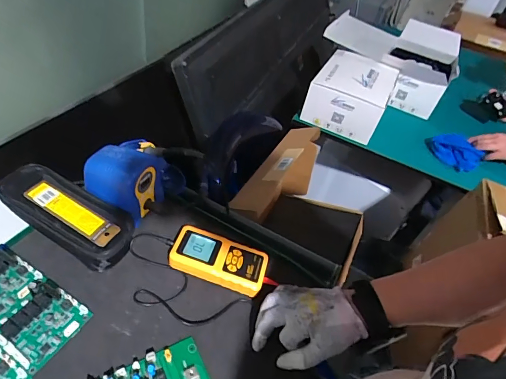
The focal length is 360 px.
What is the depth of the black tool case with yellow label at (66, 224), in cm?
57.3
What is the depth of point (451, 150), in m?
0.968
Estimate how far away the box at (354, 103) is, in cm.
106.9
